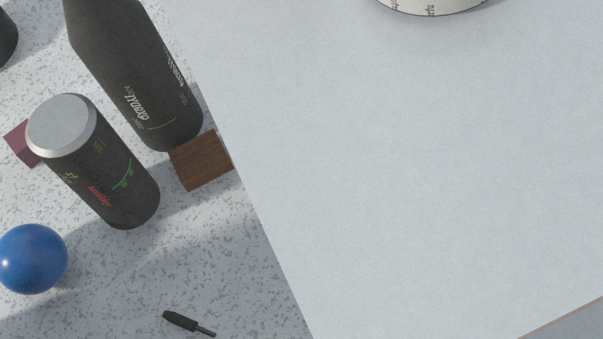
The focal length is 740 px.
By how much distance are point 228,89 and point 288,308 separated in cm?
23.4

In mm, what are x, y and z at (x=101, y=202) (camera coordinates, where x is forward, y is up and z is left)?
(567, -25, 153)

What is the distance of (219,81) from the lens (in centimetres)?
38.1

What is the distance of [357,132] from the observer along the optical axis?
35.1 centimetres

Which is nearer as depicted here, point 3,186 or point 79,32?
point 79,32

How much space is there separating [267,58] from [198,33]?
0.147 ft

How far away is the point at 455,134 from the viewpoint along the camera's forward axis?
341 mm

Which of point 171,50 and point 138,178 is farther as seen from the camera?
point 171,50

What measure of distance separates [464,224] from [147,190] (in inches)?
13.28

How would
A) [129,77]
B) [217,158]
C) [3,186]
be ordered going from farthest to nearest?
[3,186] > [217,158] > [129,77]

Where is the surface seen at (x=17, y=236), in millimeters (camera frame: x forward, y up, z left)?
(569, -51, 218)

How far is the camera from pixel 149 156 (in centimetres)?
64.9

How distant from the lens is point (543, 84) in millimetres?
344

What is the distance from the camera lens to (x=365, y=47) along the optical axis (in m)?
0.374

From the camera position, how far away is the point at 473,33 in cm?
36.5

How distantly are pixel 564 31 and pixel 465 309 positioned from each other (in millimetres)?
147

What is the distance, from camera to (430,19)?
1.227 feet
